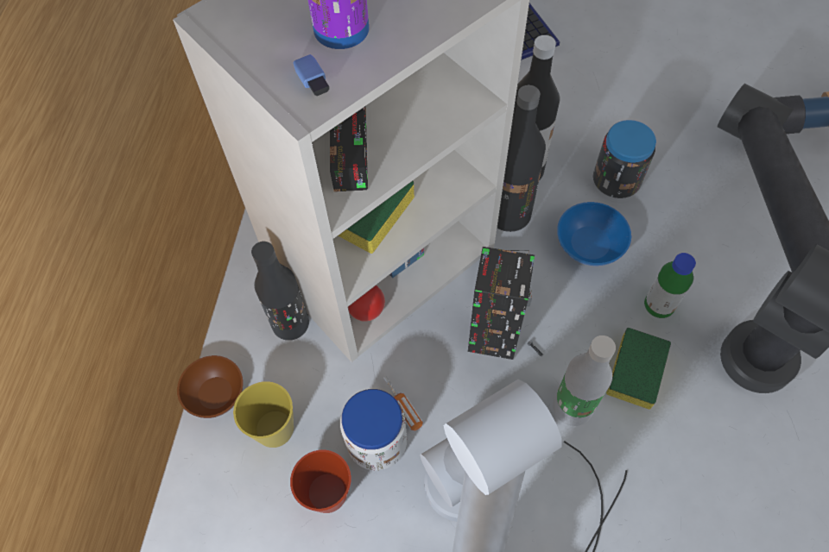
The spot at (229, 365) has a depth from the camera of 1173 millimeters.
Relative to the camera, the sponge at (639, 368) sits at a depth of 1151 millimeters.
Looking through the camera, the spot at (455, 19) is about 783 millimeters away.
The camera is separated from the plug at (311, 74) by 736 millimeters.
